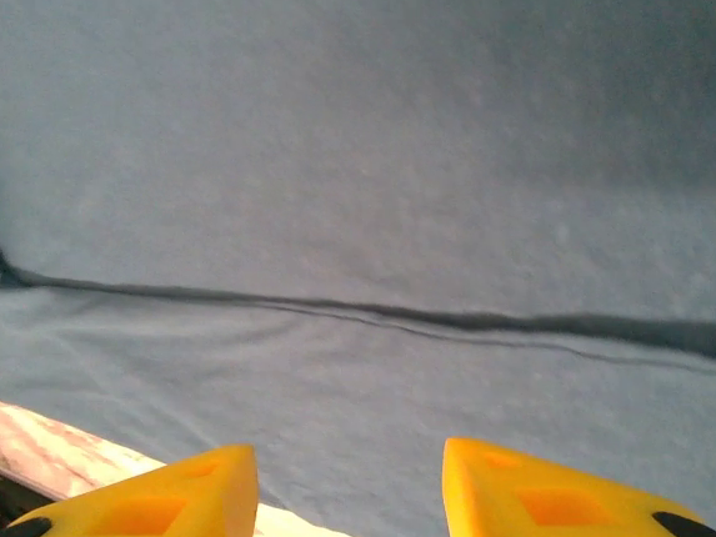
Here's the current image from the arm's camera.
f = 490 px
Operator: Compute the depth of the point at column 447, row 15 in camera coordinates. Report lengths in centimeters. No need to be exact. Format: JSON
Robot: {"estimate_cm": 14}
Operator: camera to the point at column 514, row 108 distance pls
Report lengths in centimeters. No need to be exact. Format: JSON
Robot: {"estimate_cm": 14}
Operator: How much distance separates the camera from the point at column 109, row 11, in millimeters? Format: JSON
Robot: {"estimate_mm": 182}
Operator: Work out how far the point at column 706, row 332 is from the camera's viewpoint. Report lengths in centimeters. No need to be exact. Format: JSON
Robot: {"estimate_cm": 14}
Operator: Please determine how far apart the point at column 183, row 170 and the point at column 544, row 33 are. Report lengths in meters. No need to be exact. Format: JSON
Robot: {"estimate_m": 0.14}
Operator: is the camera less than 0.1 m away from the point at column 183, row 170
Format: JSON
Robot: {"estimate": false}
